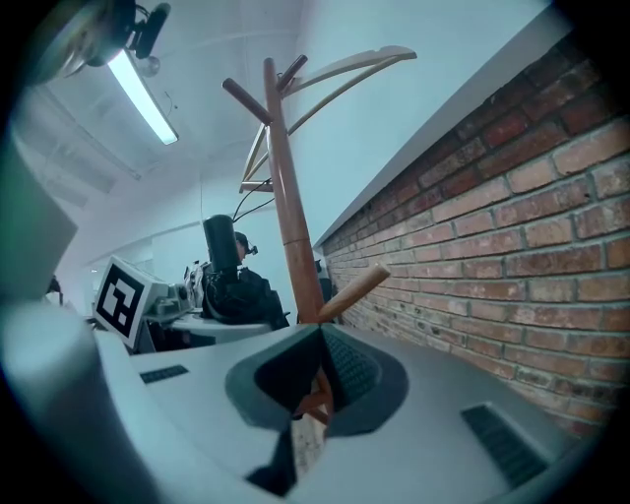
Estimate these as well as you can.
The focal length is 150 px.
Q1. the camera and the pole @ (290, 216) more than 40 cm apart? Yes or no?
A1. No.

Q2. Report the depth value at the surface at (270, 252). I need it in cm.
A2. 191.8 cm.

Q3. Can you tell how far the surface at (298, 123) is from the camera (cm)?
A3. 19.6 cm.

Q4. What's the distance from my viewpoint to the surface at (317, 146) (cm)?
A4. 85.2 cm.

